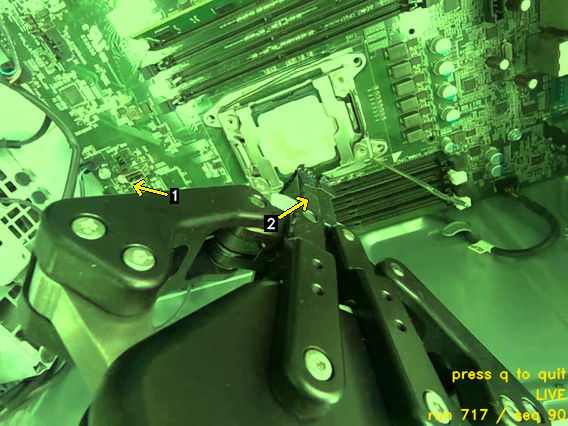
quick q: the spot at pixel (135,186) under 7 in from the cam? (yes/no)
no
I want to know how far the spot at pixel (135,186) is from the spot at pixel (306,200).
about 6.3 in
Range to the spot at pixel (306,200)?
about 5.4 in
